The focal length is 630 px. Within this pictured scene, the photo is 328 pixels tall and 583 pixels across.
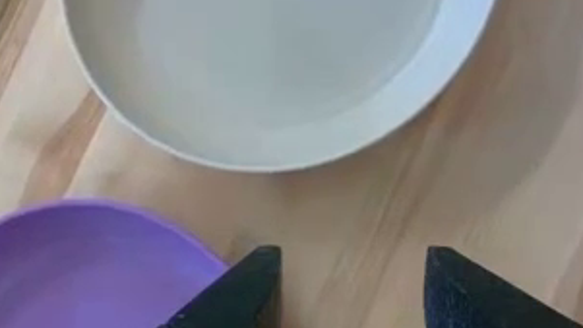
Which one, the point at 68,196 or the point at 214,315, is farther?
the point at 68,196

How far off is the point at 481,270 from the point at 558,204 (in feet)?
0.609

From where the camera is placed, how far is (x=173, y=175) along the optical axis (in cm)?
30.1

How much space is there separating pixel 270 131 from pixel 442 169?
0.078m

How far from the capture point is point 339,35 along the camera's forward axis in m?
0.286

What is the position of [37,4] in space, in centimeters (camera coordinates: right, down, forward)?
(-13.2, -8.3, 32.9)

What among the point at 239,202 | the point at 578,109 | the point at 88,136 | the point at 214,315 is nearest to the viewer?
the point at 214,315

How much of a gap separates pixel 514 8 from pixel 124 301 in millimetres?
221

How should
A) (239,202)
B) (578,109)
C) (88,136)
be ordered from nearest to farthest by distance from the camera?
(578,109) < (239,202) < (88,136)

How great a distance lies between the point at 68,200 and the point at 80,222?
0.46 inches

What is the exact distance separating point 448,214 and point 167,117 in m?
0.132

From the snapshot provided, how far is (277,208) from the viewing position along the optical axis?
0.942ft

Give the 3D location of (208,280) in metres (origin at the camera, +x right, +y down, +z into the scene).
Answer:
(-0.036, 0.051, 0.275)

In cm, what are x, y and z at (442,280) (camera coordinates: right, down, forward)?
(2.2, 1.7, 9.2)

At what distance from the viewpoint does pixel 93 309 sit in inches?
11.69

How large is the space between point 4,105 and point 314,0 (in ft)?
0.555

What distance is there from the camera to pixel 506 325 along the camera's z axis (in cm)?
7.5

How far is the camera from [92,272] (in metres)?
0.297

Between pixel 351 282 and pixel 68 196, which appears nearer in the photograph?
pixel 351 282

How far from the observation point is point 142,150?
306 mm

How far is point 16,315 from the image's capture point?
0.302 m

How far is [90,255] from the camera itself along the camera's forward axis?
29.5cm

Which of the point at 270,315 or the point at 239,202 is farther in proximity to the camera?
the point at 239,202
